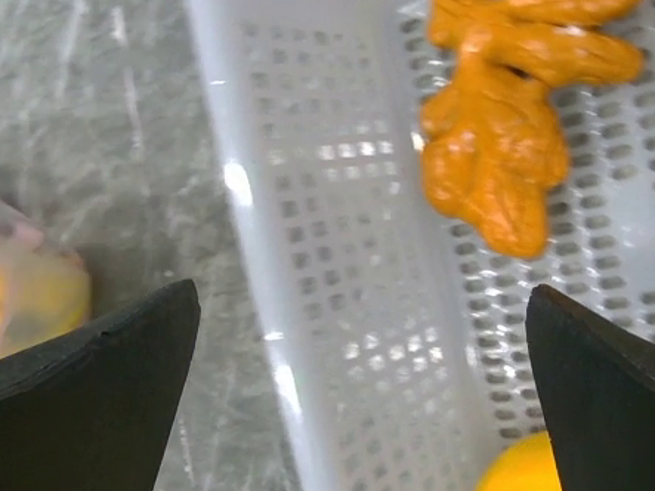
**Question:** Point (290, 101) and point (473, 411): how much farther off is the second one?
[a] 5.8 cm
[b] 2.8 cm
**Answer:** a

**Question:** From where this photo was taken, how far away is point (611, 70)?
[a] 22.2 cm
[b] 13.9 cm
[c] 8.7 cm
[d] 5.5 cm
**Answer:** a

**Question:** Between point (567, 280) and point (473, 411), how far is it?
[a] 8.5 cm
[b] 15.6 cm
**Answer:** a

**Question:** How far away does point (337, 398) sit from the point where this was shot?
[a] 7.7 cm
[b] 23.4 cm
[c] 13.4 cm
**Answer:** b

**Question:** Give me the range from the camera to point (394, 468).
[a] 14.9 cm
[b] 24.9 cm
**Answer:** b

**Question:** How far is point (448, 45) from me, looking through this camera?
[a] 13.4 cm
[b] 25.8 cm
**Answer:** b

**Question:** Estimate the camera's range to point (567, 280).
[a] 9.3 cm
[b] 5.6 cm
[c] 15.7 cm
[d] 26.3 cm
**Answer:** d

